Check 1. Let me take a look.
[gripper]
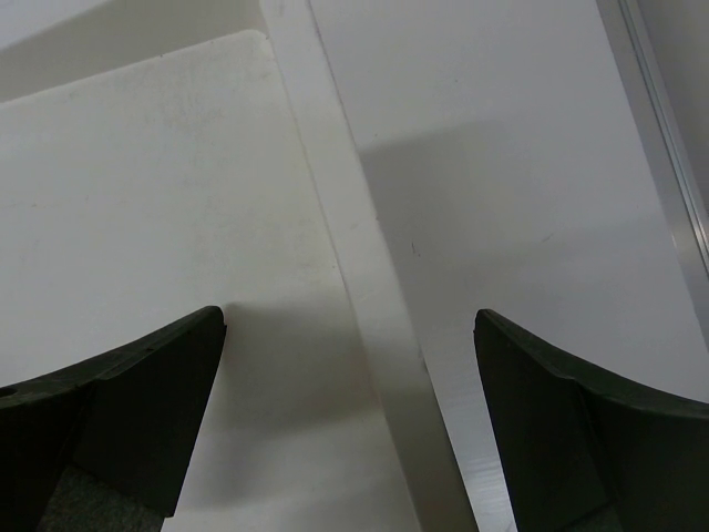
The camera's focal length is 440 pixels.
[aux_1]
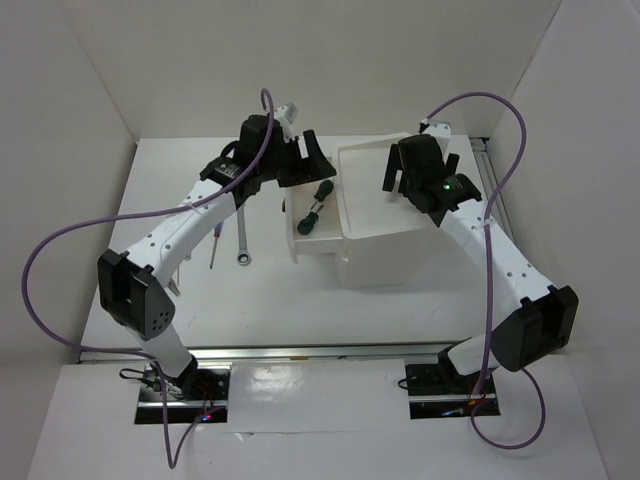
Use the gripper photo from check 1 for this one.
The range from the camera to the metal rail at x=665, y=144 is 0.428 m.
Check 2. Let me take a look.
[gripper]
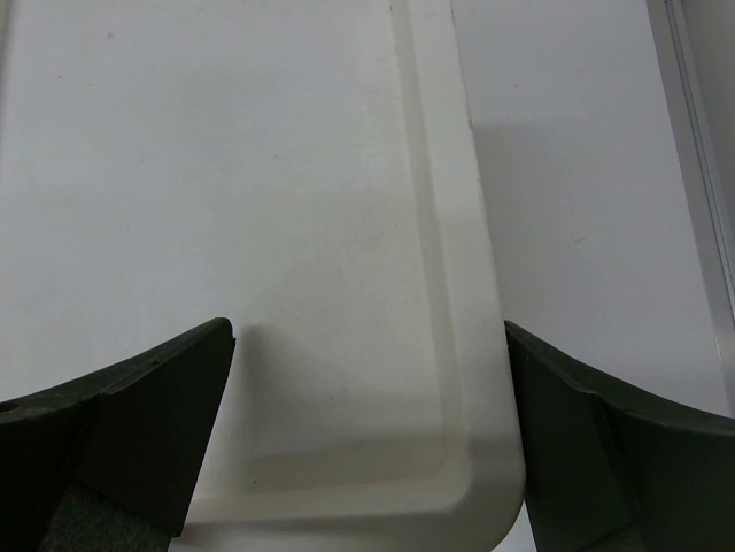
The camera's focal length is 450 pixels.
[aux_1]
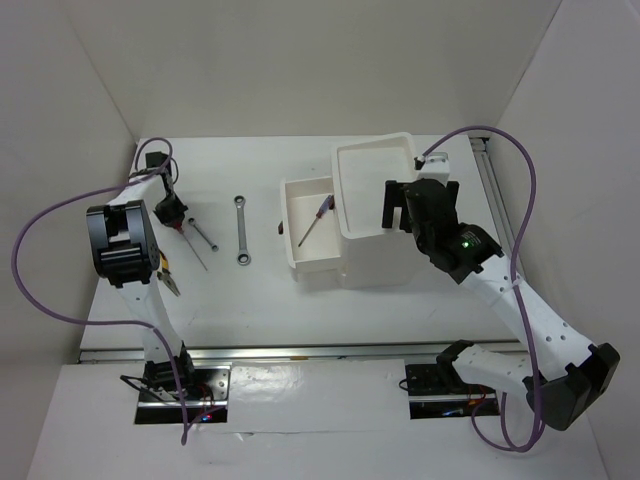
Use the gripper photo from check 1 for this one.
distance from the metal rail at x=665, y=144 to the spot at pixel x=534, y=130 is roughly 0.139 m
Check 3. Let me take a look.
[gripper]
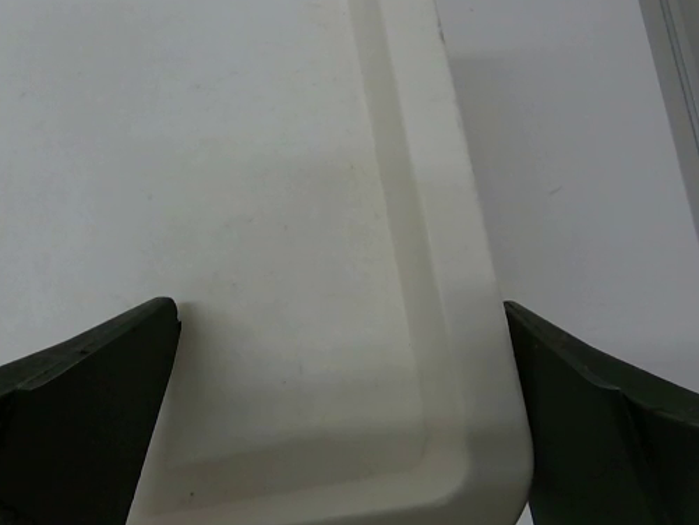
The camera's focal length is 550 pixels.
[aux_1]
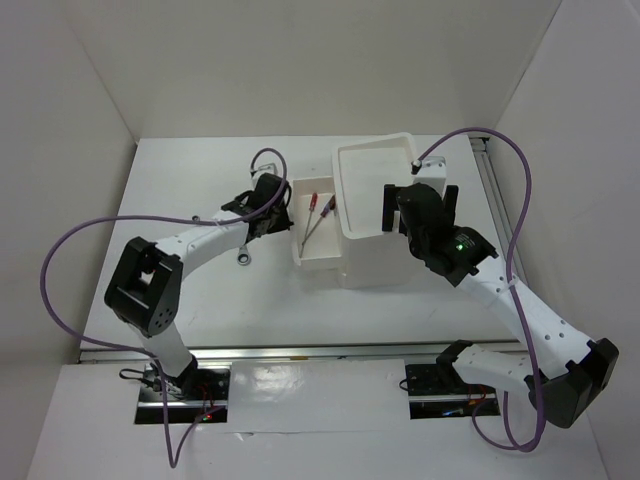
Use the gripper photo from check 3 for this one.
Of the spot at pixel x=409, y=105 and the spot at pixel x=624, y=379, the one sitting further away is the spot at pixel x=409, y=105.
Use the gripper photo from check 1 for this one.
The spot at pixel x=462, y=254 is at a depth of 0.400 m.
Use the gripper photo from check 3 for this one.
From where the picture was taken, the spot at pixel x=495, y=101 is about 0.445 m away.
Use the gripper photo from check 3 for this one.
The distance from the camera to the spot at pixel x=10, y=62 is 0.166 m.
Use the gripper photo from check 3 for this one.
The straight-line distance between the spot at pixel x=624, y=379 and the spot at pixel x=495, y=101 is 0.393 m.
